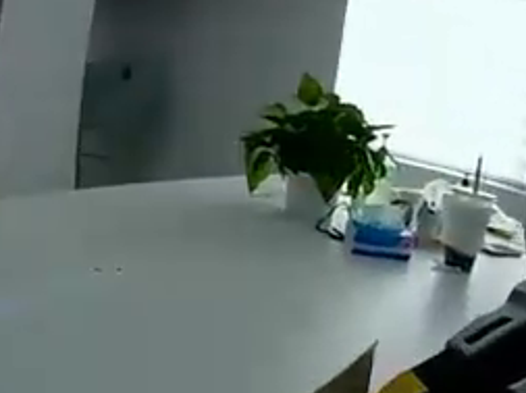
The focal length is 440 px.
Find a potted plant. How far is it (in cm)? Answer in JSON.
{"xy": [323, 144], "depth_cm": 106.1}
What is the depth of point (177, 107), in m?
2.869
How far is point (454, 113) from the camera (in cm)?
206.0
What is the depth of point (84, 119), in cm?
330.7
